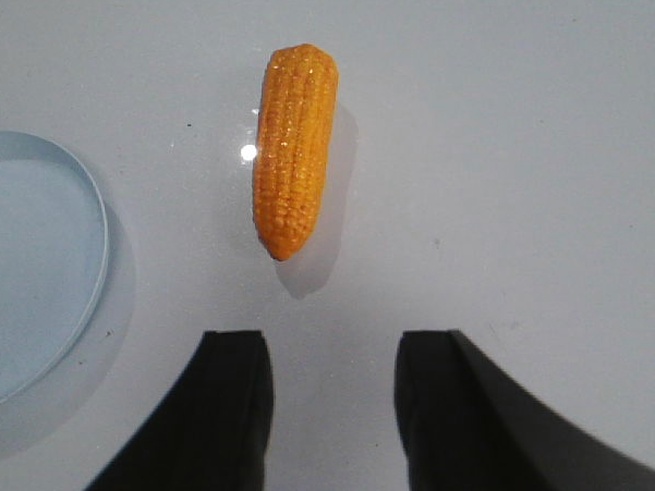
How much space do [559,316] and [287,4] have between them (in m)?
0.28

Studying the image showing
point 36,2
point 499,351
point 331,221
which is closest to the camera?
point 499,351

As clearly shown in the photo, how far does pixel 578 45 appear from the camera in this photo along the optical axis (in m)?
0.36

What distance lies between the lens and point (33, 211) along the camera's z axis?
351mm

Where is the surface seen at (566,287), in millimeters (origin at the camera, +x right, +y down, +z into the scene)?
(133, 24, 304)

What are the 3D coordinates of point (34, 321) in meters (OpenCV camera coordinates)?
(-0.176, 0.046, 0.324)

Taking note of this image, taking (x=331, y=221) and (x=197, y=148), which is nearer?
(x=331, y=221)

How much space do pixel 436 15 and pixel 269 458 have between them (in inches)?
12.16

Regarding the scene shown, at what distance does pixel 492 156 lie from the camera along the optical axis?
33.6cm

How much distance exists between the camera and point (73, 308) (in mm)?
325

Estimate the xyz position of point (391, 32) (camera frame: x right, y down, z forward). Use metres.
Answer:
(0.045, -0.151, 0.377)

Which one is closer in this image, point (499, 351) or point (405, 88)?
point (499, 351)

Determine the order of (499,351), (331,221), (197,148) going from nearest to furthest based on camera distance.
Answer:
1. (499,351)
2. (331,221)
3. (197,148)

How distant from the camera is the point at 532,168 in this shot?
0.33m

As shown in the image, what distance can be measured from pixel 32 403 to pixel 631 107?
400 millimetres

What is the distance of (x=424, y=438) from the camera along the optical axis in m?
0.09

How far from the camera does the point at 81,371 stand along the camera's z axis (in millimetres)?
311

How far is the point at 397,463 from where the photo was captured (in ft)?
0.92

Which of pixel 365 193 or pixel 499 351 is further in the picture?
pixel 365 193

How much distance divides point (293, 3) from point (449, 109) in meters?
0.14

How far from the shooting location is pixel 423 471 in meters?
0.09

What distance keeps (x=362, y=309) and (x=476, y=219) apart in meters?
0.09

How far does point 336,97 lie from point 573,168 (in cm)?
15.1
